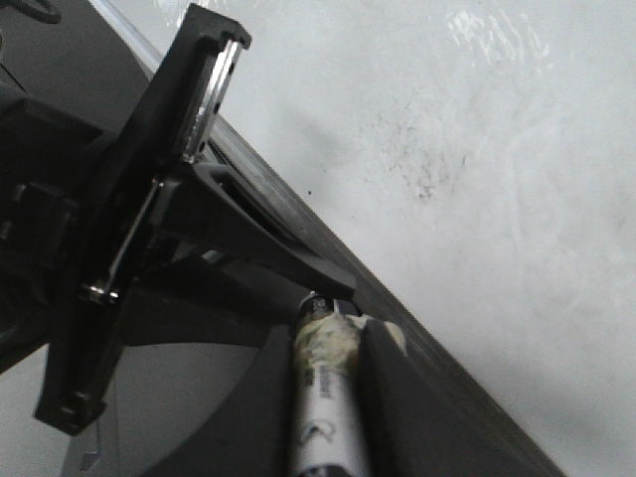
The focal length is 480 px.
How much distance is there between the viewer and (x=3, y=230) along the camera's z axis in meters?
0.144

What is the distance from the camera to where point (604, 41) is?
6.52 inches

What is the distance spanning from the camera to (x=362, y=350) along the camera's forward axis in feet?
0.317

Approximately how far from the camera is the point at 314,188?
28.1 cm

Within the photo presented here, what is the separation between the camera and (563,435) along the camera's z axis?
19.0 centimetres

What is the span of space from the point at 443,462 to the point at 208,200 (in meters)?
0.112

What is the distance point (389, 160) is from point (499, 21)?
76 millimetres

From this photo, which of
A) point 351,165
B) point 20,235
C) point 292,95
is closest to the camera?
point 20,235

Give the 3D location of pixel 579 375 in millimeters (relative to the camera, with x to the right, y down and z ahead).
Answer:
(96, 55, 183)

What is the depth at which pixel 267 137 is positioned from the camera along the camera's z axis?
309 mm

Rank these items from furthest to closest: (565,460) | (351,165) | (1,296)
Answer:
(351,165) → (565,460) → (1,296)

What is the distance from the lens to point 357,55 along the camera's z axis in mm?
245

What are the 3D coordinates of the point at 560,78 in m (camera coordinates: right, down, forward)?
(0.086, -0.054, 0.177)

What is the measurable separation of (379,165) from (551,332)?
0.107 meters

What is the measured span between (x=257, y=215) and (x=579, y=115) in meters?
0.121

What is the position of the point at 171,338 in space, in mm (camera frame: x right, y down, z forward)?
(-50, 36, 161)

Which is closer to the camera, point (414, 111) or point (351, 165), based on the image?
point (414, 111)

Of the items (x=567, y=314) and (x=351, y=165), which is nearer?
(x=567, y=314)

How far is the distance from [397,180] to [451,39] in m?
0.066

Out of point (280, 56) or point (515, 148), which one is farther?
point (280, 56)

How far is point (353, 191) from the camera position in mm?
258

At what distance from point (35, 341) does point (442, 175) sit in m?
0.356

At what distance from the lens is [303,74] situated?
0.908 feet
